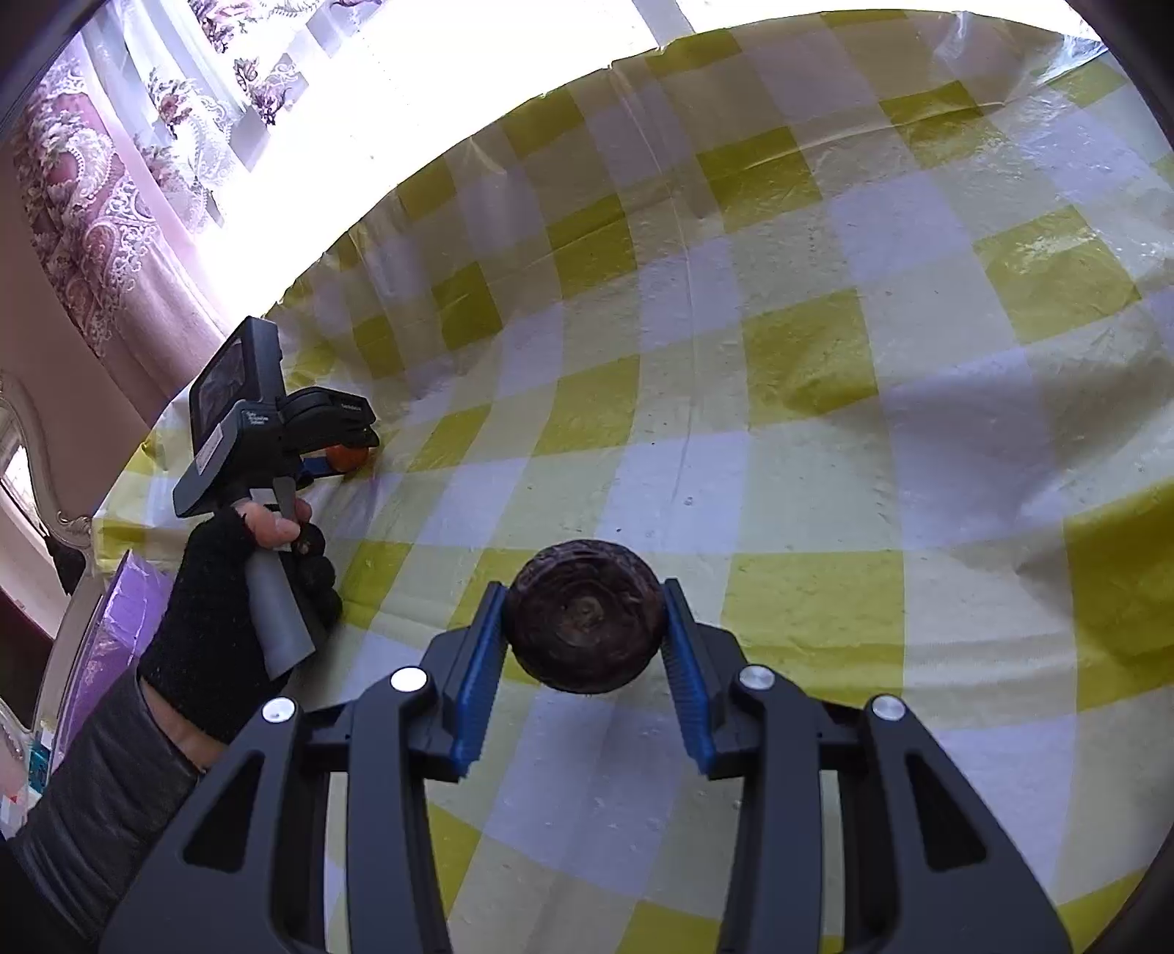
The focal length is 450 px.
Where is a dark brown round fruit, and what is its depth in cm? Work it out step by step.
Location: (584, 624)
Endpoints: (536, 680), (633, 552)
Size in pixels = √((633 − 536)² + (680 − 552)²) = 161 px
Actual size ≈ 4.1 cm
Depth = focal length × actual size ÷ size in pixels = 450 × 4.1 ÷ 161 = 11.5 cm
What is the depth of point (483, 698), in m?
0.087
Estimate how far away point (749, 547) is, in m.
0.139
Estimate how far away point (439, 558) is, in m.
0.217
